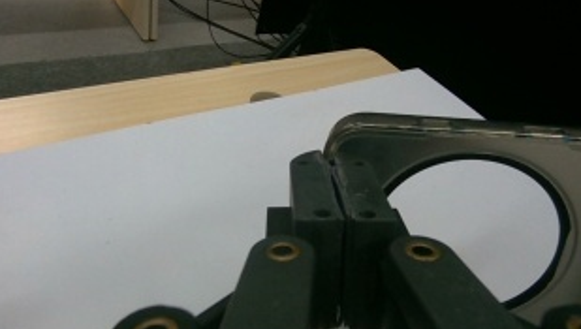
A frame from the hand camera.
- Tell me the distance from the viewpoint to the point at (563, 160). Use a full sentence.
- The point at (563, 160) sits 12.0 centimetres from the camera.
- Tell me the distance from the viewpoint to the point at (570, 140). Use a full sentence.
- The point at (570, 140) sits 11.6 centimetres from the camera.
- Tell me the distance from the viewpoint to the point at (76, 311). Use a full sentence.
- The point at (76, 311) sits 24.6 centimetres from the camera.
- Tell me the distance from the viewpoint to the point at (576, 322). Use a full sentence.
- The point at (576, 322) sits 5.6 centimetres from the camera.
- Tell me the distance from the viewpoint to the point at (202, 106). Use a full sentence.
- The point at (202, 106) sits 44.7 centimetres from the camera.
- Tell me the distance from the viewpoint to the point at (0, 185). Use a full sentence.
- The point at (0, 185) sits 29.5 centimetres from the camera.
